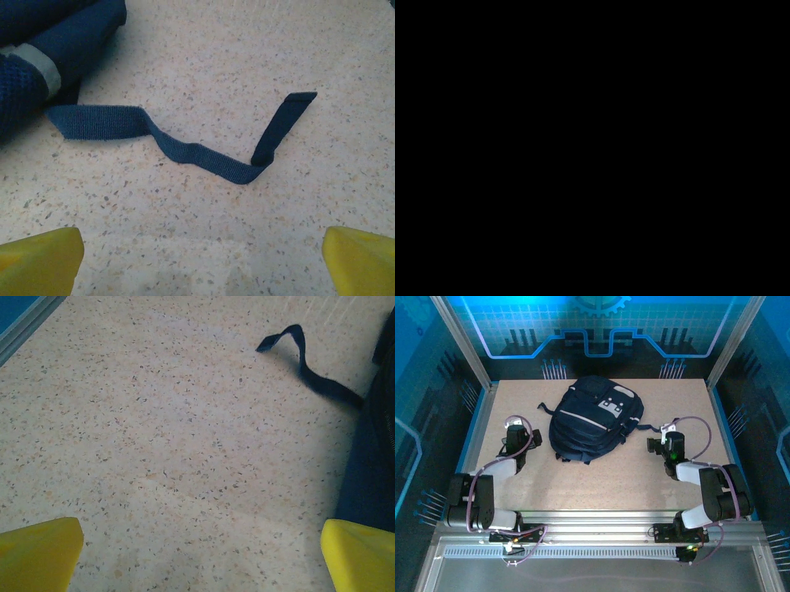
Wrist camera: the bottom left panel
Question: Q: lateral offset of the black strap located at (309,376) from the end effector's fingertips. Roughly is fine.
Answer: Right by 4 inches.

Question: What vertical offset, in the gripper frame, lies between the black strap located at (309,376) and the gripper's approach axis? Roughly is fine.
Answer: Up by 1 inch.

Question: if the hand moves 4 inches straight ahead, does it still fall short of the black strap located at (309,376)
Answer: Yep.

